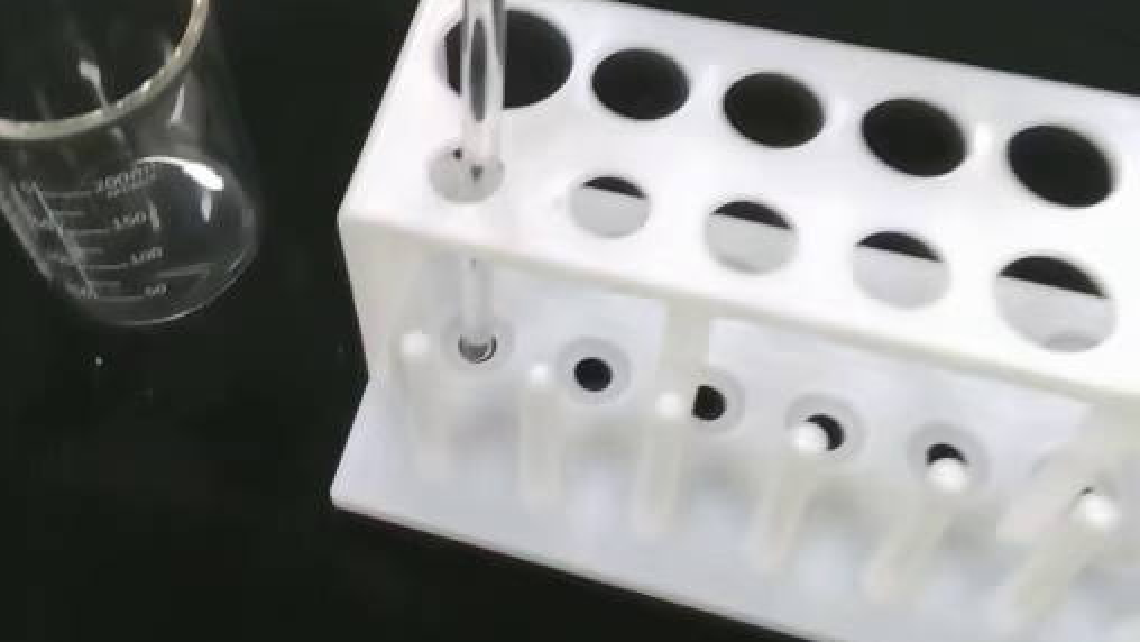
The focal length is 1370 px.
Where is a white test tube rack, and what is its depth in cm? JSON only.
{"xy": [761, 322], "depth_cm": 26.8}
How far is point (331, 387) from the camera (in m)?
0.353
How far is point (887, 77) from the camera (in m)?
0.292
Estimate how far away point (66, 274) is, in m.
0.344
